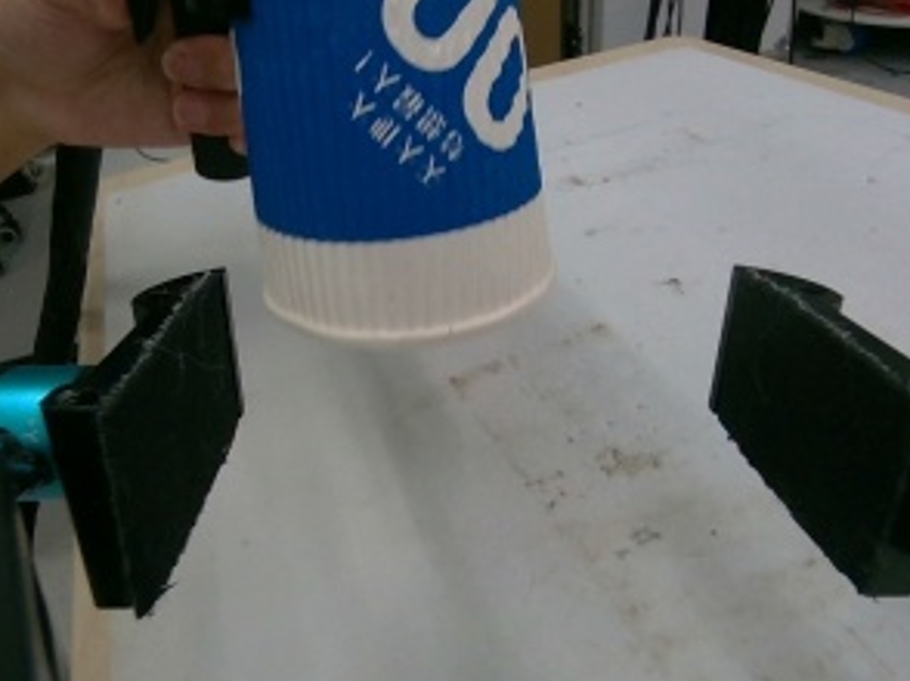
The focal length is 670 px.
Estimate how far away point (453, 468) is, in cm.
24.0
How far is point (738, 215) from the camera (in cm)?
35.5
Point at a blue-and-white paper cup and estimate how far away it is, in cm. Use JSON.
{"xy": [385, 75], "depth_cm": 12.8}
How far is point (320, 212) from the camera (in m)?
0.142
